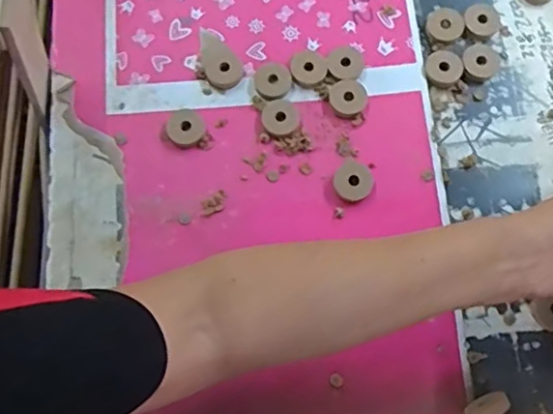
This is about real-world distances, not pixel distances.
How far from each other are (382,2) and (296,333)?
0.361m

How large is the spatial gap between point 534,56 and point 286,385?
0.387m

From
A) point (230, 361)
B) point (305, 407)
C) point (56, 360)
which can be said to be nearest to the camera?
point (56, 360)

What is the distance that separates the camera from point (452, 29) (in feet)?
1.855

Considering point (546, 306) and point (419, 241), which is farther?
point (546, 306)

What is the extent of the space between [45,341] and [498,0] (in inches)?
20.20

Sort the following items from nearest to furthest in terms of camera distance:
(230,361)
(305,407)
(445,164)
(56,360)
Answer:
1. (56,360)
2. (230,361)
3. (305,407)
4. (445,164)

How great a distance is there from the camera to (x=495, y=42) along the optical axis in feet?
1.861

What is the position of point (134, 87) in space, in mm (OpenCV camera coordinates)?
(-134, -113, 557)

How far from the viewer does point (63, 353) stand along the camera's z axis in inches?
12.30

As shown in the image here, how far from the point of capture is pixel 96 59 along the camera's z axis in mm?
561

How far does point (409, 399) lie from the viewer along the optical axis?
48.7cm

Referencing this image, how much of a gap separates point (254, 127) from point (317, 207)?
0.312 ft

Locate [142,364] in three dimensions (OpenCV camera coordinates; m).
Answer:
(-0.076, 0.089, 0.332)

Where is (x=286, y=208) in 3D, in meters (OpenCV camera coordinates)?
(0.009, 0.001, 0.527)

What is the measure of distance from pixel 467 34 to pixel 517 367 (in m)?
0.310

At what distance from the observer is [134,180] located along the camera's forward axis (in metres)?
0.533

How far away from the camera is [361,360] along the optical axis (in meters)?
0.496

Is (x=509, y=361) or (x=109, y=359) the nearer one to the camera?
(x=109, y=359)

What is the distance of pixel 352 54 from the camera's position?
55.8 centimetres

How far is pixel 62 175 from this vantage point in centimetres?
53.1

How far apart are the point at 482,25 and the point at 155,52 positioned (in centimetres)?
31.8

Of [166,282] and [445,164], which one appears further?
[445,164]
